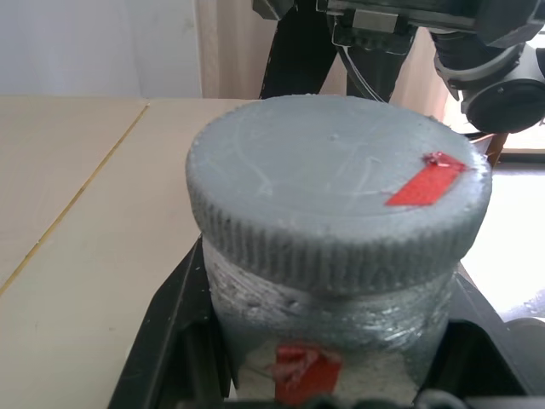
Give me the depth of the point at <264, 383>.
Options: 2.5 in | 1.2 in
2.5 in
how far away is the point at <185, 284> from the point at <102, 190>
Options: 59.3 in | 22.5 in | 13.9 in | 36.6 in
13.9 in
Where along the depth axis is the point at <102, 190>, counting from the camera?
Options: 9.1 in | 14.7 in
14.7 in
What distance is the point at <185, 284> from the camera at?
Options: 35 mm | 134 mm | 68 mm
68 mm
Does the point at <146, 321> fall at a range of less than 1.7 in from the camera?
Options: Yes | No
No
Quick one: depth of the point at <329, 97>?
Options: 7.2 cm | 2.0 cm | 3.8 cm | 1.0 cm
7.2 cm
